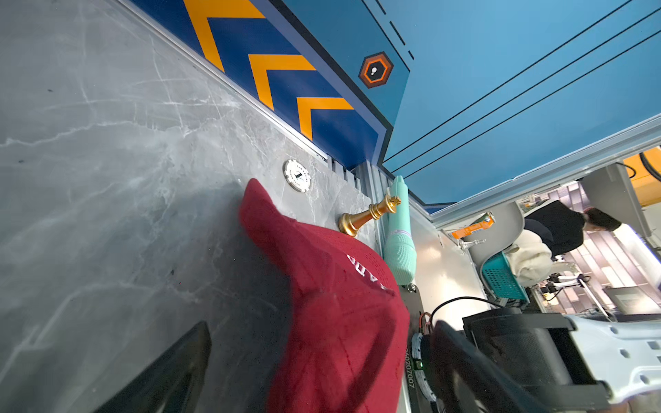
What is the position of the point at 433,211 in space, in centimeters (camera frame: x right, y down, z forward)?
(29.5, 2.2, 61.6)

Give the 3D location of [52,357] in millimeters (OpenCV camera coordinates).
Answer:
(-118, 63, 101)

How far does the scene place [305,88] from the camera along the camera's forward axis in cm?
34.5

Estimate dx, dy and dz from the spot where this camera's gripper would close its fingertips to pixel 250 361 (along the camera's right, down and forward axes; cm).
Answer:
(-5.0, 5.1, 6.2)

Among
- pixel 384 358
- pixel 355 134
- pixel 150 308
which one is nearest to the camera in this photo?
pixel 384 358

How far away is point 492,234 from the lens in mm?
943

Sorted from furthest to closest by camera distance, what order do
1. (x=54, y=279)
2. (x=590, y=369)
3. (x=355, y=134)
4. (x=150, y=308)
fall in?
(x=355, y=134) → (x=590, y=369) → (x=150, y=308) → (x=54, y=279)

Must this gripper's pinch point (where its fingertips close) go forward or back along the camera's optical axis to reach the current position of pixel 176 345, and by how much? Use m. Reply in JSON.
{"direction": "back", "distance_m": 0.017}

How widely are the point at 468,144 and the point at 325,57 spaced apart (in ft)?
1.012

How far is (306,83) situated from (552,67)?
34.9 centimetres

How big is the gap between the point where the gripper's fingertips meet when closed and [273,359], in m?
0.101

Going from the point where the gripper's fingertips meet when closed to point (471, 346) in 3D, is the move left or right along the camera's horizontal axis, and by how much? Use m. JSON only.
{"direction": "right", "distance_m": 0.049}

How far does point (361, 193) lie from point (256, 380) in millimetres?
280

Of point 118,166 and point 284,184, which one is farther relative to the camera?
point 284,184

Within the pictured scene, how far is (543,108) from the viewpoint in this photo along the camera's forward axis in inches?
14.93

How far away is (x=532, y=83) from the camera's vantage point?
1.132 feet

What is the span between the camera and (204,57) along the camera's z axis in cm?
31.0

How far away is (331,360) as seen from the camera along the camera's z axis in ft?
0.256

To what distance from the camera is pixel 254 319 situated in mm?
171

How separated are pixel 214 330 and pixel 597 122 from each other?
25.13 inches

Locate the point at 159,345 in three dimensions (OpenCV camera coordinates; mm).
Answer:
(-90, 74, 127)

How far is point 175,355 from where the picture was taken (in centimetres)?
7.5

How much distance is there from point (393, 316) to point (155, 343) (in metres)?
0.127

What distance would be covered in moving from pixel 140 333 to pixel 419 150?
1.501ft

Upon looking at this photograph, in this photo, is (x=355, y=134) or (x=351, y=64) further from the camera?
(x=355, y=134)

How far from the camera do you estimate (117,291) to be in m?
0.124

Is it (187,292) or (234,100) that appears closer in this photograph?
(187,292)
